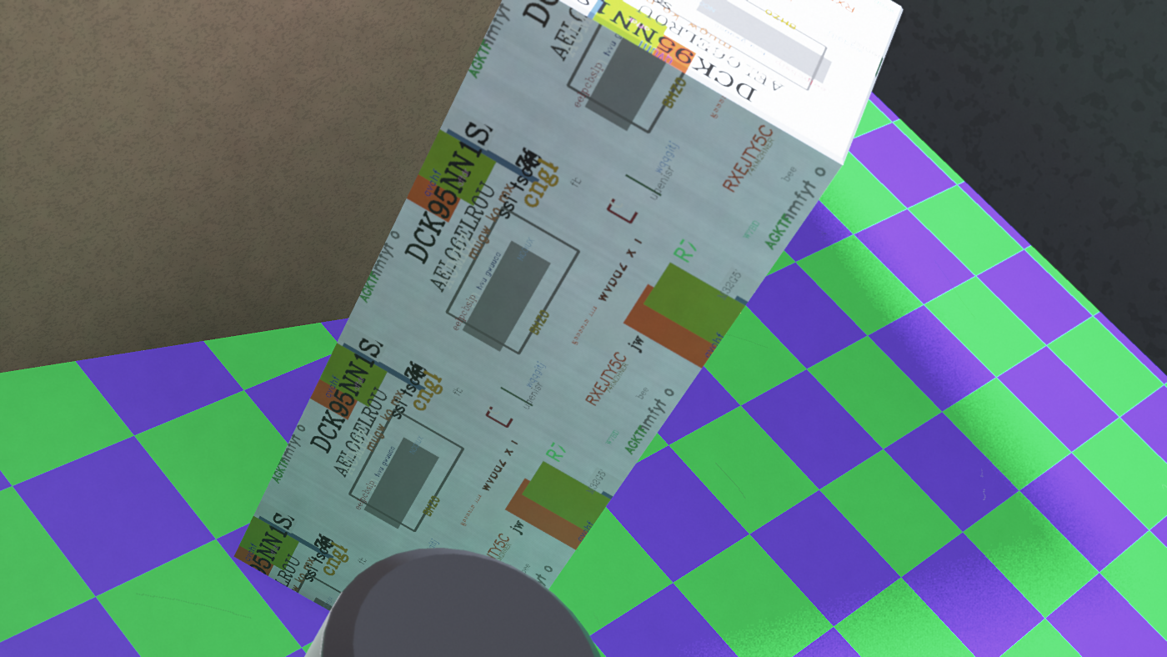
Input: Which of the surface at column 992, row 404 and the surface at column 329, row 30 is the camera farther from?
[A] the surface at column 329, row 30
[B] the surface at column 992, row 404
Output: [B]
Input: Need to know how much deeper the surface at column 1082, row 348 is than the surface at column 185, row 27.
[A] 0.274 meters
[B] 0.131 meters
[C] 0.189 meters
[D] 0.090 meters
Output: [A]
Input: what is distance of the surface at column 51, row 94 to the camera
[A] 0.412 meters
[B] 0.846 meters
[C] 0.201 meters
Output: [A]
